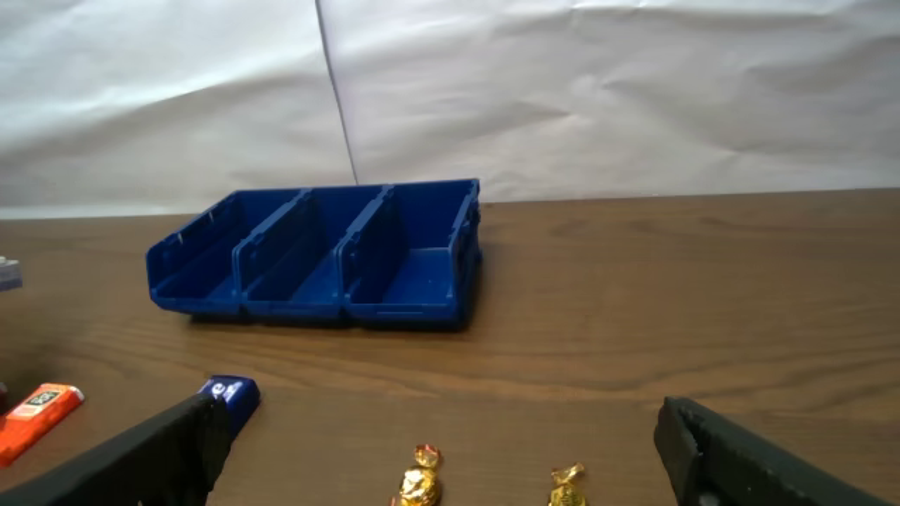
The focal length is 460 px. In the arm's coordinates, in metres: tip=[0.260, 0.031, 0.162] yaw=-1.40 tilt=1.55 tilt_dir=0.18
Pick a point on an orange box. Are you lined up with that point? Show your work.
Orange box: pixel (54, 399)
Spot straight below the gripper: below the image
Error right in the image ~ -0.337 m
Error up in the image ~ 0.177 m
Image right, in the arm's axes = (cos(yaw), sin(yaw)) = (cos(-1.40), sin(-1.40)) = (0.170, -0.985)
Image up, in the arm's axes = (-sin(yaw), cos(yaw)) = (0.985, 0.170)
Move = error right * image right + error up * image up = -0.337 * (0.170, -0.985) + 0.177 * (0.985, 0.170) = (0.117, 0.362) m
Goal = tip + move = (0.260, 0.031) + (0.117, 0.362) = (0.377, 0.393) m
Distance to move = sqrt(0.117**2 + 0.362**2) = 0.380 m
Lined up (within 0.02 m)? 0.380 >= 0.02, so no
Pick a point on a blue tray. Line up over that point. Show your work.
Blue tray: pixel (342, 253)
Spot straight below the gripper: below the image
Error right in the image ~ -0.108 m
Error up in the image ~ 0.262 m
Image right, in the arm's axes = (cos(yaw), sin(yaw)) = (cos(-1.40), sin(-1.40)) = (0.170, -0.985)
Image up, in the arm's axes = (-sin(yaw), cos(yaw)) = (0.985, 0.170)
Move = error right * image right + error up * image up = -0.108 * (0.170, -0.985) + 0.262 * (0.985, 0.170) = (0.240, 0.151) m
Goal = tip + move = (0.260, 0.031) + (0.240, 0.151) = (0.500, 0.182) m
Distance to move = sqrt(0.240**2 + 0.151**2) = 0.284 m
Already lined up (within 0.02 m)? 0.284 >= 0.02, so no
